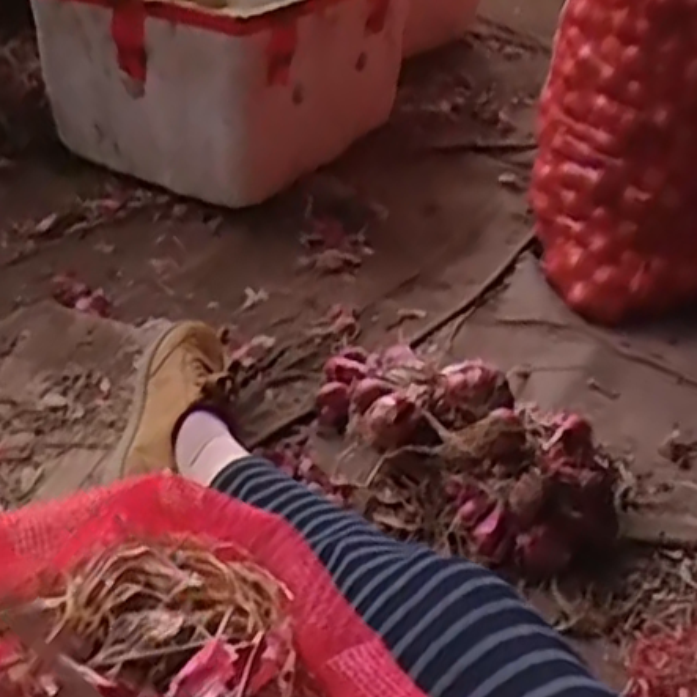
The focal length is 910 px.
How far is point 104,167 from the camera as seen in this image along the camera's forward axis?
1.549 meters

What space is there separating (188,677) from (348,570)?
188mm

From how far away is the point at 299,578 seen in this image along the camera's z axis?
0.473 m

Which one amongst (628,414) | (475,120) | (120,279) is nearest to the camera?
(628,414)

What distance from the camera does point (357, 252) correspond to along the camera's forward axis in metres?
1.399

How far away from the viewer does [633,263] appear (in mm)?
1289

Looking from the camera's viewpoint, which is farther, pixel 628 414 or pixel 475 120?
pixel 475 120

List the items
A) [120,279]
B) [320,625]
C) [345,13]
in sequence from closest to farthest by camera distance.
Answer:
1. [320,625]
2. [120,279]
3. [345,13]

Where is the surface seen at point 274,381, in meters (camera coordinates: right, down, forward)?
(-0.092, 0.041, 1.130)

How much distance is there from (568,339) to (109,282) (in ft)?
2.139

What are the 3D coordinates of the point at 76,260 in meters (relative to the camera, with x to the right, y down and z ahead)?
(-0.398, -0.129, 1.322)

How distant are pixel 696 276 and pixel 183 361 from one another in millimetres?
773

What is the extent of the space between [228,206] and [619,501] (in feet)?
2.507

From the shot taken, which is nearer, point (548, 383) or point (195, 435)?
point (195, 435)

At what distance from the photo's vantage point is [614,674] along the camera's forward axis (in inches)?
32.60

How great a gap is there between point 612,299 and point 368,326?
38.0 cm

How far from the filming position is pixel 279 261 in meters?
1.394

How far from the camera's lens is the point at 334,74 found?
1506 mm

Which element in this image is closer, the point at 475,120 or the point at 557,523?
the point at 557,523

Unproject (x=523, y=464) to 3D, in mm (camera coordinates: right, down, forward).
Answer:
(172, 115, 900)

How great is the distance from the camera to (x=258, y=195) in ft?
4.634

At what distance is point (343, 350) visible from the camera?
1153mm

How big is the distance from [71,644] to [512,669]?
0.229 m
